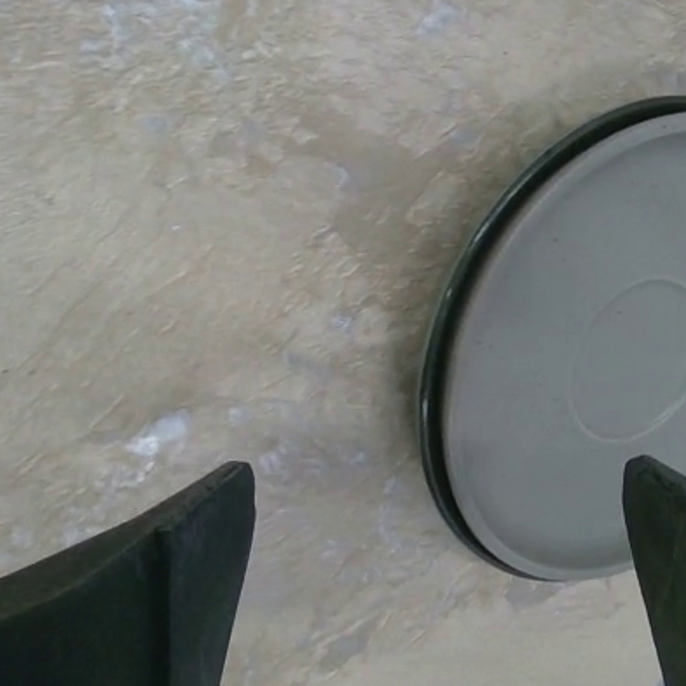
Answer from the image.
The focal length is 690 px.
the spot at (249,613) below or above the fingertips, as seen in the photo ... below
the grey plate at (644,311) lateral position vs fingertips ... 7 centimetres right
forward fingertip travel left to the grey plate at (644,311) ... 7 centimetres
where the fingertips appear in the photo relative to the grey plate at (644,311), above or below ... below
